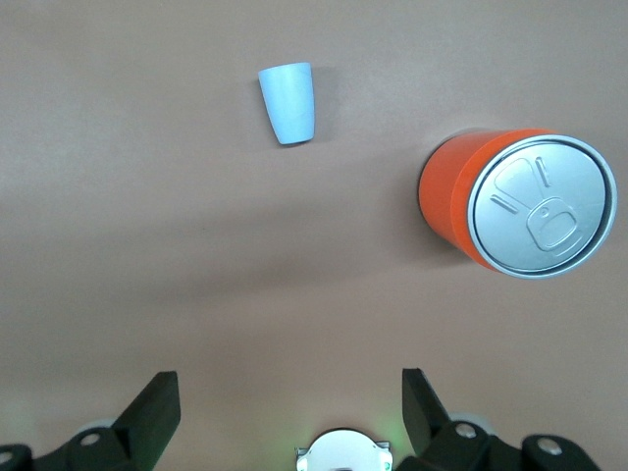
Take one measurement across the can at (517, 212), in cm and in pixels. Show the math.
True size ≈ 17.0 cm
Opposite edges: (517, 130), (517, 277)
Size in the image = 277 - 130 = 147 px
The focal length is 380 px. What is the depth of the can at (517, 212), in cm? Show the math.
Depth = focal length · true size / size in the image = 380 · 17.0 / 147 = 43.9 cm
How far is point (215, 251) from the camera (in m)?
0.662
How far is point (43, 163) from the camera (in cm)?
63.2
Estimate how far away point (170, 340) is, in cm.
70.8
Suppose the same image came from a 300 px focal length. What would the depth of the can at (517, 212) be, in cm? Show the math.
Depth = focal length · true size / size in the image = 300 · 17.0 / 147 = 34.7 cm
